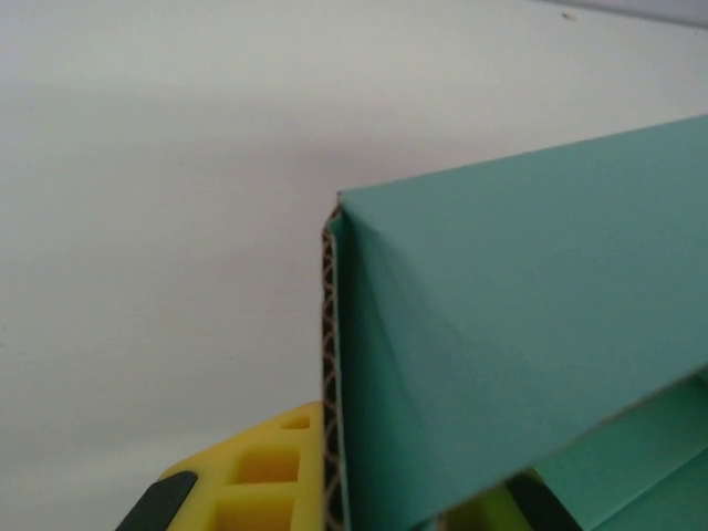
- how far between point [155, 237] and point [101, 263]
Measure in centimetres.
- 2.9 cm
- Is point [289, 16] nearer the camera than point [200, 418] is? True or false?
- false
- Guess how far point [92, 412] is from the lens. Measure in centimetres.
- 18.6 cm
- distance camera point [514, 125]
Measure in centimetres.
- 34.8 cm
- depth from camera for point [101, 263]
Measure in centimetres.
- 21.3 cm
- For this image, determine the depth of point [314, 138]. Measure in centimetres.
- 28.4 cm
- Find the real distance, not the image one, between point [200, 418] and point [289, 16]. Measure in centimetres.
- 29.1 cm
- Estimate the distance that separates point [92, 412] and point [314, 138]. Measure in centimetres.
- 19.7 cm
